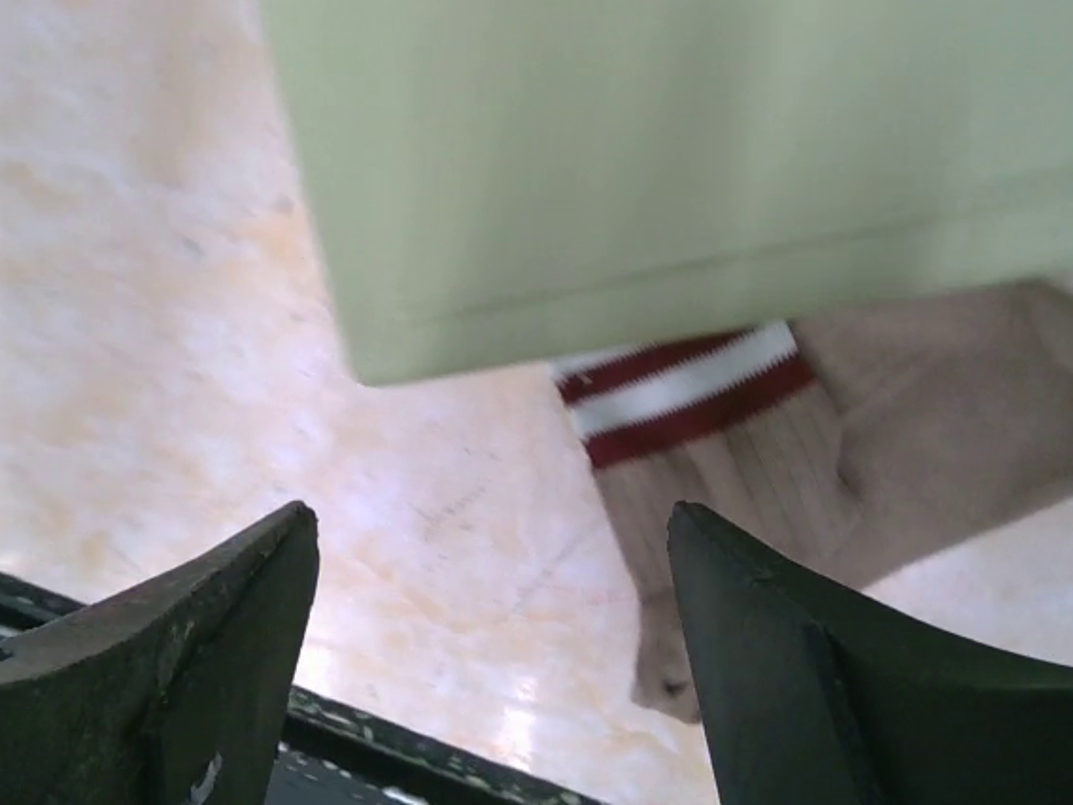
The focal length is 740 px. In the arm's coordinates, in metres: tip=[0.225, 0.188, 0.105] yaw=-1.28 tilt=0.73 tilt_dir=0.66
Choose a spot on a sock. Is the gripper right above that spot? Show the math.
Sock: at (762, 467)
Where the gripper would land: (584, 428)
Gap right in the image: about 0.052 m
Gap up in the image: about -0.009 m
Image right, in the arm's axes = (cos(yaw), sin(yaw)) = (cos(-1.28), sin(-1.28)) = (0.287, -0.958)
Image up, in the arm's axes = (-sin(yaw), cos(yaw)) = (0.958, 0.287)
Move = gap right * image right + gap up * image up = 0.052 * (0.287, -0.958) + (-0.009) * (0.958, 0.287) = (0.006, -0.052) m
Target = tip + move = (0.225, 0.188) + (0.006, -0.052) = (0.231, 0.136) m
Length of the move = sqrt(0.006^2 + (-0.052)^2) = 0.052 m
Lined up (within 0.02 m)? 0.052 >= 0.02, so no
